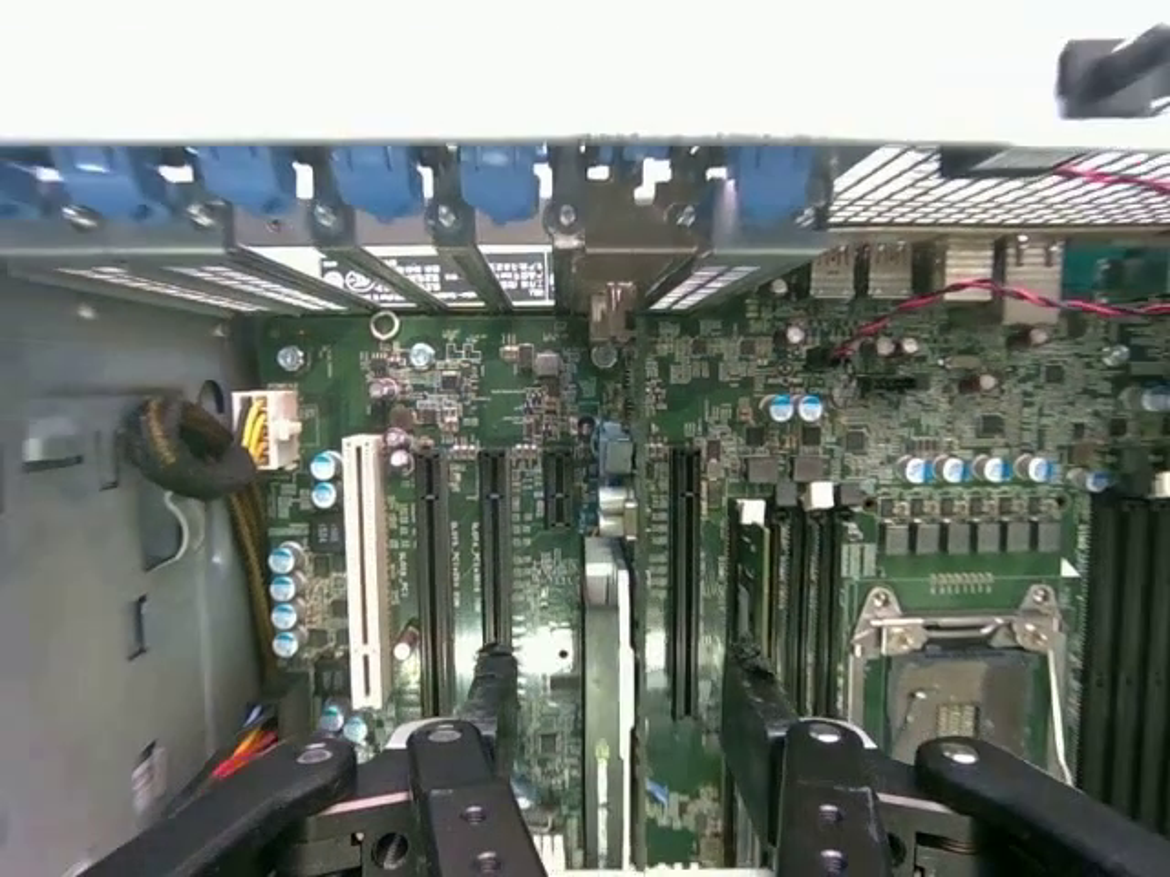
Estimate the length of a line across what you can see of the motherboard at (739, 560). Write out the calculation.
Physical span ≈ 27.4 cm
Opposite edges: (273, 620), (1091, 515)
Apparent span = √((1091 - 273)² + (620 - 515)²) = 825 px
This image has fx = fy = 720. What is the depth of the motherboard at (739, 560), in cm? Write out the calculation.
Depth = focal length × physical span / apparent span = 720 × 27.4 / 825 = 23.9 cm
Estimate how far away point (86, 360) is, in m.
0.157
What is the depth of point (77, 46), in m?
0.078
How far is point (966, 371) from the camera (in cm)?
23.7
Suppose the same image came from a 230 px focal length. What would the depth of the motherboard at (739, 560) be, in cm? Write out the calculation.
Depth = focal length × physical span / apparent span = 230 × 27.4 / 825 = 7.6 cm
